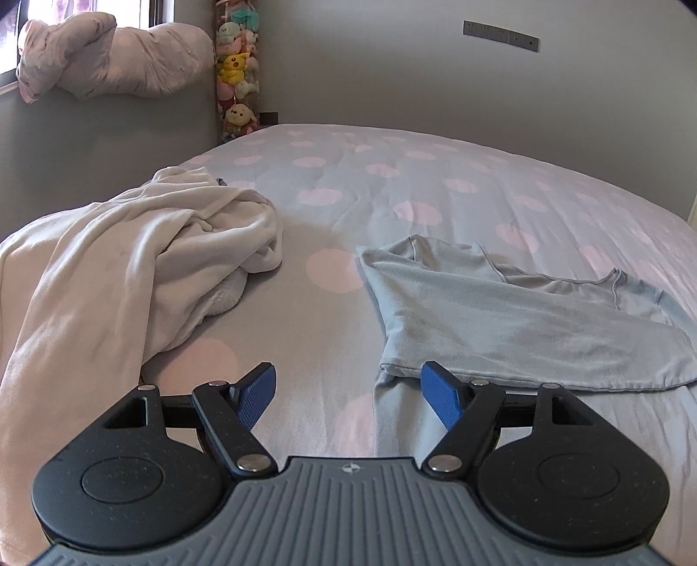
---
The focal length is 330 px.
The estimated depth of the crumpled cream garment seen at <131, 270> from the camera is 21.0 centimetres.
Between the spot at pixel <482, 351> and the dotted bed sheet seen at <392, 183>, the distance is 38.3 centimetres.
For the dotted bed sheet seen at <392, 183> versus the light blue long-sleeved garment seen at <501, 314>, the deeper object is the dotted bed sheet.
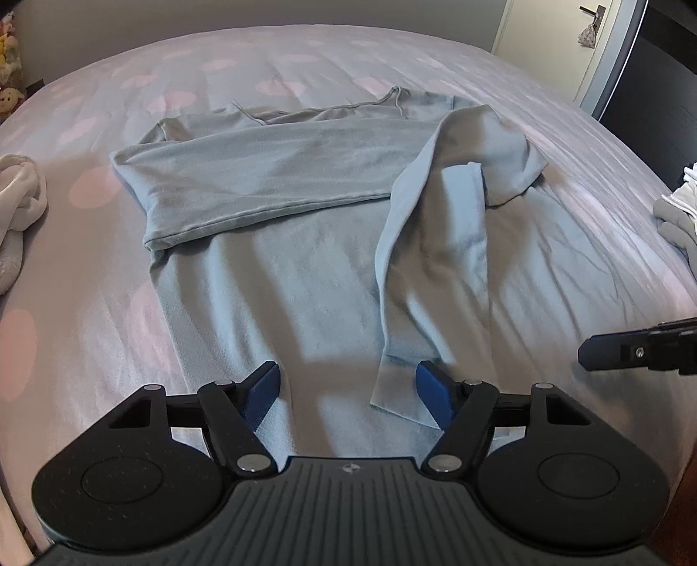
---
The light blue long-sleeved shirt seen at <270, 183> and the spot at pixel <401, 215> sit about 10.9 centimetres from each other.
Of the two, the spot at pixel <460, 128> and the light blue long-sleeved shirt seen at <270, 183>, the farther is the spot at pixel <460, 128>.
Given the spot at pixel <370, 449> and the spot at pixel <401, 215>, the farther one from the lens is the spot at pixel <401, 215>.
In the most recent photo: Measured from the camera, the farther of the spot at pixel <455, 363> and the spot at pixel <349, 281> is the spot at pixel <349, 281>.
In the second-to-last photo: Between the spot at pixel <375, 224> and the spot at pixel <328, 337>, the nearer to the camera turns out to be the spot at pixel <328, 337>.
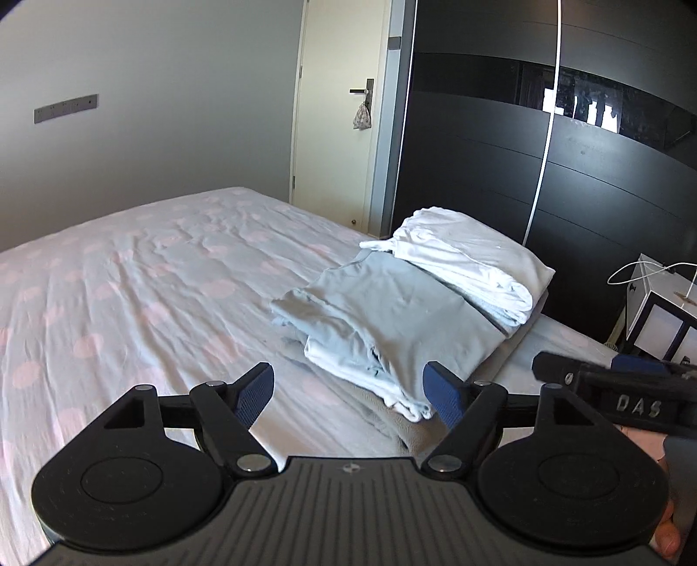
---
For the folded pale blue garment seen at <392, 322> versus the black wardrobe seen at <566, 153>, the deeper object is the black wardrobe.
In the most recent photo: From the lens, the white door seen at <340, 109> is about 191.6 centimetres away.
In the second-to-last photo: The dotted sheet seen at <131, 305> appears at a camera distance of 17.2 centimetres.
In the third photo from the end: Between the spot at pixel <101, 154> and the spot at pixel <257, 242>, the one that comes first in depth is the spot at pixel <257, 242>.
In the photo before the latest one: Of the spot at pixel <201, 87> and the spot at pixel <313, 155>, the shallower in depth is the spot at pixel <313, 155>.
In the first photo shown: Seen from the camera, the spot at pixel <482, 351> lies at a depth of 24.8 centimetres.
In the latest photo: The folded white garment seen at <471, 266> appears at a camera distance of 50.8 centimetres.
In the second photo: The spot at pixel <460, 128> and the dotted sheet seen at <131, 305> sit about 36.0 centimetres from each other.
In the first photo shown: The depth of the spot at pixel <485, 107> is 146.6 centimetres.
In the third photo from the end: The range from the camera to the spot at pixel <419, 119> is 161.1 centimetres.
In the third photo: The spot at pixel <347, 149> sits 199.6 centimetres from the camera.
